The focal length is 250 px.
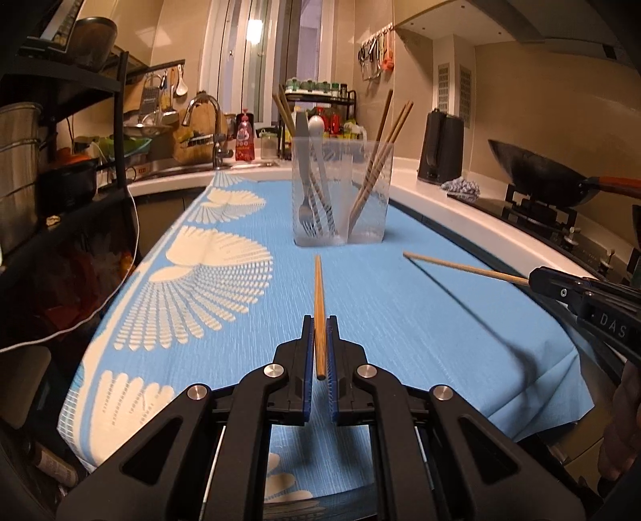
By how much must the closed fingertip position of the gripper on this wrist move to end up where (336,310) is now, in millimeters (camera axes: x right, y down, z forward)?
(15, 12, 99)

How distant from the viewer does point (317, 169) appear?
314 mm

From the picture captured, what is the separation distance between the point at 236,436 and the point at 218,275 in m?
0.243

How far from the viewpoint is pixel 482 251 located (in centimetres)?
34.2

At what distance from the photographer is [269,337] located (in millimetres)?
193

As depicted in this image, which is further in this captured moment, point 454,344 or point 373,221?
point 373,221

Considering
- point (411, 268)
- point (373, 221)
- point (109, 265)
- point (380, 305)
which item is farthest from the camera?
point (109, 265)

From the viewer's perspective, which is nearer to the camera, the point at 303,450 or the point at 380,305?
the point at 303,450

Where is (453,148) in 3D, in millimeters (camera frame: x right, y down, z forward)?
(413, -350, 632)

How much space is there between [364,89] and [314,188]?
109.2cm

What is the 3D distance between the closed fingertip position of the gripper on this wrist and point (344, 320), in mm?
92

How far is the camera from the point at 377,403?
0.063 meters

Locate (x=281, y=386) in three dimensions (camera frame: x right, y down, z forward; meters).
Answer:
(-0.013, 0.042, 0.073)

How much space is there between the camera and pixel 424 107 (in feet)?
2.902

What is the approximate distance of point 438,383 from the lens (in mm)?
149

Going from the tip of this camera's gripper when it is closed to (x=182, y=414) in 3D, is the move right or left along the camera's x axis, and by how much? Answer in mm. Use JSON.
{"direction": "left", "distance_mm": 39}

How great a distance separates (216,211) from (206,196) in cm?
11.4

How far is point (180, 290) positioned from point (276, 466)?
0.650 ft

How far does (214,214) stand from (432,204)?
1.435 feet

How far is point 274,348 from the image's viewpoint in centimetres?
18.3

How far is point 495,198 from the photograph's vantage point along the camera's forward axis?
0.577m

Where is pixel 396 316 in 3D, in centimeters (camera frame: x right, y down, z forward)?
(7.0, 5.2, 21.8)

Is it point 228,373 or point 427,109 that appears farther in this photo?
point 427,109

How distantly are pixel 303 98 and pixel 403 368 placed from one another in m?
1.297

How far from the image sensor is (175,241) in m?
0.322

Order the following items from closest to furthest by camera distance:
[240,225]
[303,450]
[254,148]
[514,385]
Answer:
[303,450] → [514,385] → [240,225] → [254,148]

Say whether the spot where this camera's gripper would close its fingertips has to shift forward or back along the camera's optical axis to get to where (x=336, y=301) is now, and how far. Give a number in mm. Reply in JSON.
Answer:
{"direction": "forward", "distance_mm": 111}
